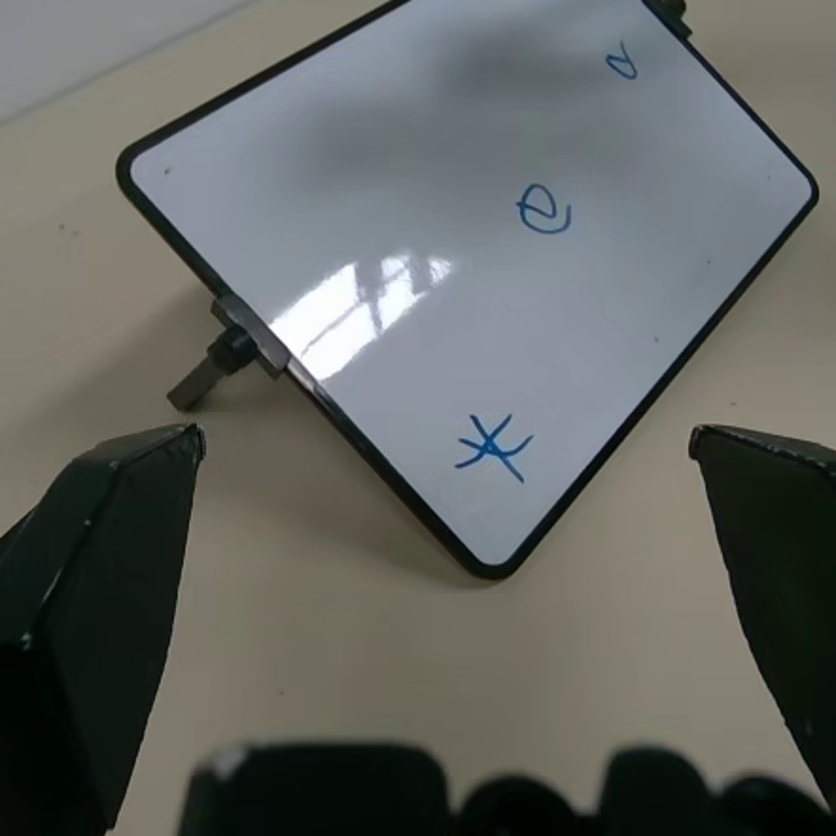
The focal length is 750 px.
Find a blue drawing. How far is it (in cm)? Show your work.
Pixel: (534, 191)
Edge pixels: (522, 195), (565, 230)
Size in the image = √((565 - 522)² + (230 - 195)²) = 55 px
Physical size ≈ 2.1 cm
Depth = focal length · physical size / size in the image = 750 · 2.1 / 55 = 28.6 cm
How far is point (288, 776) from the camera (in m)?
0.048
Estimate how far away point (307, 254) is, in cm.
24.4
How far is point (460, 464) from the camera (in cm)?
24.1
